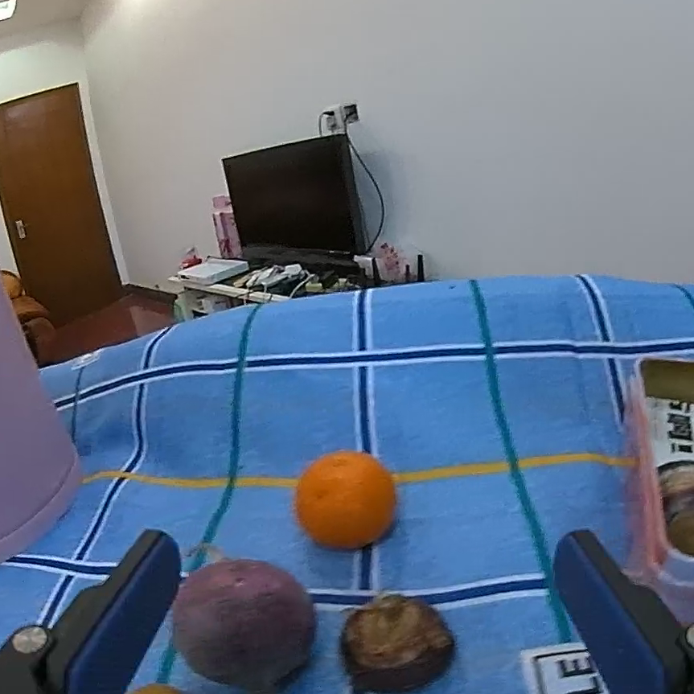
The dark brown fruit located at (397,644) doesn't move. Which direction in the frame, up or down, does the cloth located at (420,381) have to travel to reach it?

down

Consider the purple round fruit located at (244,626). Is the cloth located at (420,381) to its right or its left in the image?

right

In the frame, is the dark brown fruit located at (397,644) to the right or to the left of the purple round fruit located at (244,626)?

right

Is the orange located at (345,499) narrower than a width of 4 in? Answer yes or no.

Yes.

